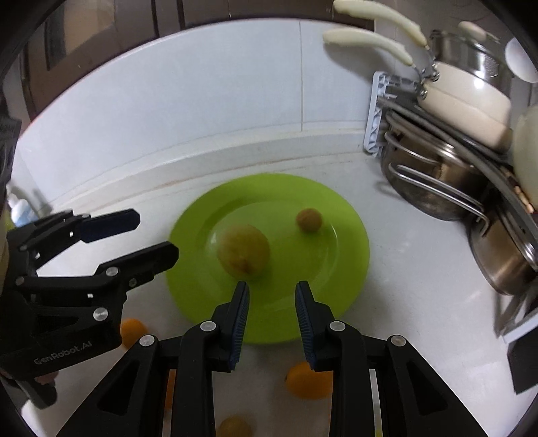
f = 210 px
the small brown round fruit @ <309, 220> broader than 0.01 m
yes

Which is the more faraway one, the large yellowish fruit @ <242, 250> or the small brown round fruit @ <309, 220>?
the small brown round fruit

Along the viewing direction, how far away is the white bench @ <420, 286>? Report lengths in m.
0.181 m

